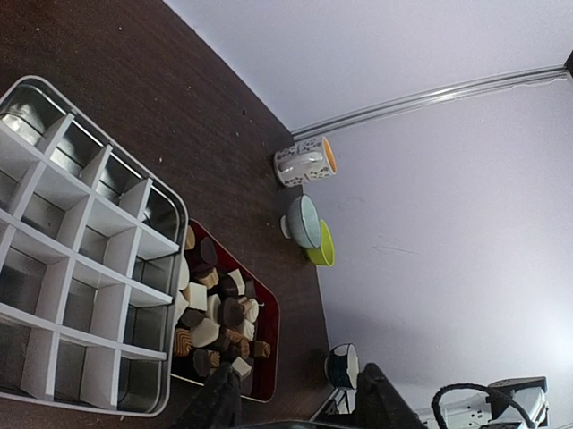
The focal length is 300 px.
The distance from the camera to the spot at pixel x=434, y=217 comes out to 0.732 m.
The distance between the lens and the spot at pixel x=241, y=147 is 0.523 m.
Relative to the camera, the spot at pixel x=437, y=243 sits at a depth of 0.717 m.
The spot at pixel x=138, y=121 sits 0.291 m from the camera.
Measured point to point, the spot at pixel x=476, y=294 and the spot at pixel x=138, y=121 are 0.786 m apart.
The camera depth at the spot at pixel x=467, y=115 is 0.742 m.
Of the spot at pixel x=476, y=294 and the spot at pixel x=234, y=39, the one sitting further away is the spot at pixel x=476, y=294.
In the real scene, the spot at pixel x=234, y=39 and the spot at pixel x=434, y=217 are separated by 0.636 m, point to point.
